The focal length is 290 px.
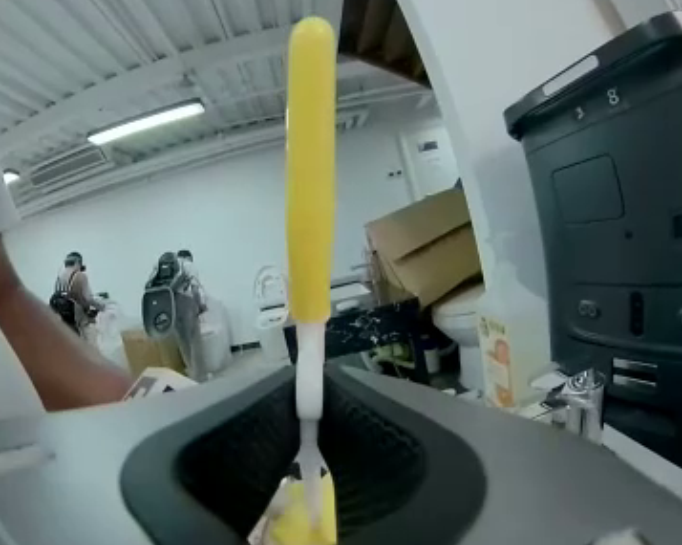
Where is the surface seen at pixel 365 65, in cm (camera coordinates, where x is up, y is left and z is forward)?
(198.5, -27.5, 237.8)

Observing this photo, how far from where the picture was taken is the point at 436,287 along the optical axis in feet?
4.076

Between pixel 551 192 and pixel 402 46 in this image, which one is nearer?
pixel 551 192

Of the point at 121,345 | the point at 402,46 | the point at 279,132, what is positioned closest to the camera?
the point at 402,46

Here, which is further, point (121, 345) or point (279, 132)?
point (279, 132)

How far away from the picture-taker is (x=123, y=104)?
2052mm

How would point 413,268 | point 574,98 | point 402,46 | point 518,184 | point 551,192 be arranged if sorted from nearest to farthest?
point 574,98, point 551,192, point 518,184, point 413,268, point 402,46

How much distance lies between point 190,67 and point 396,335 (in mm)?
2442

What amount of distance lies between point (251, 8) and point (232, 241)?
2.587m

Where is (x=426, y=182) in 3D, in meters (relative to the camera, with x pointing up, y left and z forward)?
(1.146, -1.135, 3.585)

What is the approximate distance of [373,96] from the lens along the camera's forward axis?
296.5cm

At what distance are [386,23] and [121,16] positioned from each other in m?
2.055

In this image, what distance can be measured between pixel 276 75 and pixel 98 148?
2333mm

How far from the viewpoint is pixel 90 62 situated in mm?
1451

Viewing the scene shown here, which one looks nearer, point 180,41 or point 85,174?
point 180,41

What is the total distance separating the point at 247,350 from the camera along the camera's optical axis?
352.0 cm

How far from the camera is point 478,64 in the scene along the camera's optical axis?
0.797 metres

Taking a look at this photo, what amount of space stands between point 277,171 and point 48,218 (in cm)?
368.4

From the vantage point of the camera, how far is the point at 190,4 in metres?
1.316

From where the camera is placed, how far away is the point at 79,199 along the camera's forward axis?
315.5 centimetres

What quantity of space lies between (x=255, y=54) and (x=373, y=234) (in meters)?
1.869

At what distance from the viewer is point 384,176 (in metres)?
3.571

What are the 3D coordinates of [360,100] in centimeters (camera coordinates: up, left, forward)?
(198.0, -25.0, 298.7)
